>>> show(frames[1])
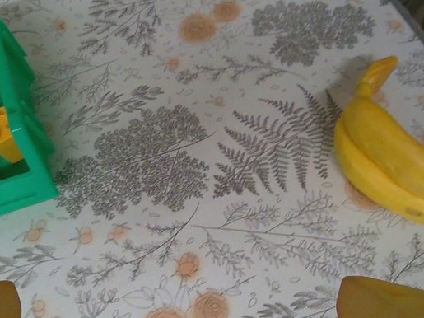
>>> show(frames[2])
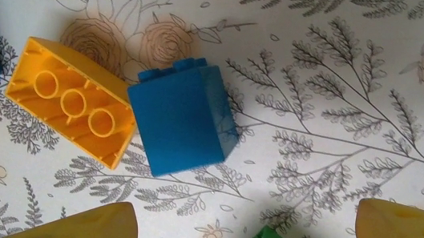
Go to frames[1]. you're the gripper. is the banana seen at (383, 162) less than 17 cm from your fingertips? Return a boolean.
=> False
